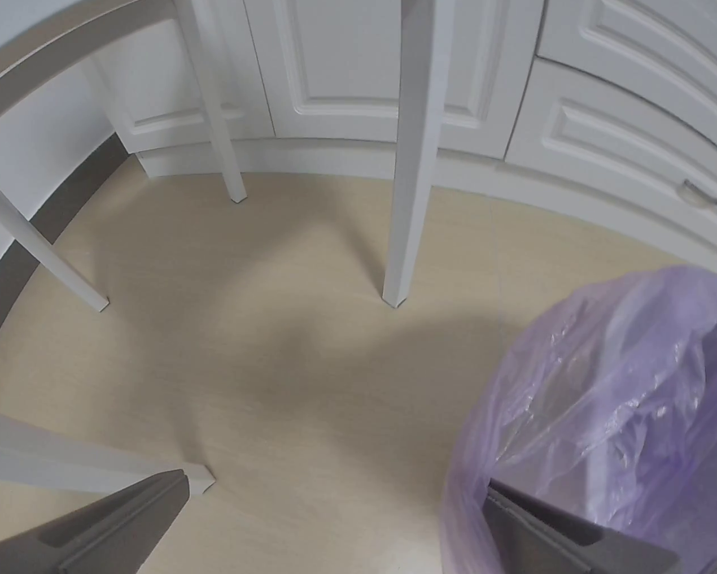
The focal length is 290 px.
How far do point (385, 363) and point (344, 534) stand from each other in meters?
0.198

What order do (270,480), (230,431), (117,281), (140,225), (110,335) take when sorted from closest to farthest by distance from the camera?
(270,480) → (230,431) → (110,335) → (117,281) → (140,225)

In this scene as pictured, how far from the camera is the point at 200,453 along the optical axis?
27.1 centimetres

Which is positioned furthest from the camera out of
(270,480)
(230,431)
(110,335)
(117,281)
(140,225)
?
(140,225)

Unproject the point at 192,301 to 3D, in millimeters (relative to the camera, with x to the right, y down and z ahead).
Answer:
(-250, 16, 400)

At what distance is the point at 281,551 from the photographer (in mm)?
214

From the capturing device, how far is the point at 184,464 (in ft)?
0.735

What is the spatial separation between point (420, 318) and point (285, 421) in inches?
8.44

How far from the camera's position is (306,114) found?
466 millimetres

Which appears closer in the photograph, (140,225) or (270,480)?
(270,480)

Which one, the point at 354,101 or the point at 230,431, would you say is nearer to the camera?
the point at 230,431

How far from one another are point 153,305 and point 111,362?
11.2cm

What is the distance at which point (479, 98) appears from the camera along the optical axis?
396mm

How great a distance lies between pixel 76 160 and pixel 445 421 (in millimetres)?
1032

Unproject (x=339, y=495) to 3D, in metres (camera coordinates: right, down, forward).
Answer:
(-0.015, 0.213, 0.254)

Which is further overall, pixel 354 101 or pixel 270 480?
pixel 354 101

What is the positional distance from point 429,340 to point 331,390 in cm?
13.8

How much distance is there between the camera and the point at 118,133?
0.506 metres

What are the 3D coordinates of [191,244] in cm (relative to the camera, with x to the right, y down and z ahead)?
(-29.4, -8.4, 47.4)

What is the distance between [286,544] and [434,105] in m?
0.407

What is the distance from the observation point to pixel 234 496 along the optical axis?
246 millimetres

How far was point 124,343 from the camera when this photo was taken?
1.163 feet

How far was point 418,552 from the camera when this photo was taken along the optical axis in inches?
8.61
